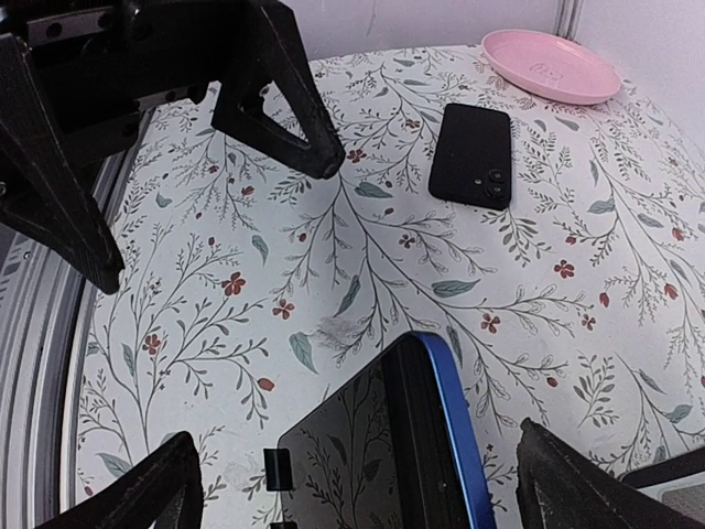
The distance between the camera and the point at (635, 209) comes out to 28.2 cm.
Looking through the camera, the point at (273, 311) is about 25.3 cm away.
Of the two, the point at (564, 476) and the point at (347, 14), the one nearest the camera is the point at (564, 476).
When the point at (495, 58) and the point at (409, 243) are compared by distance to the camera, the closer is the point at (409, 243).
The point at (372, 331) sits 24.0 cm from the camera.
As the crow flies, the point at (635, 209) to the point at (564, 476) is 32.0 cm.
